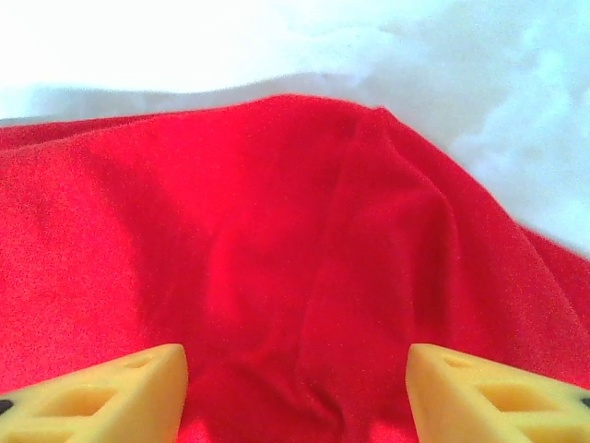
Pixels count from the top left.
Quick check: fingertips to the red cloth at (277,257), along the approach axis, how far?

5.0 centimeters

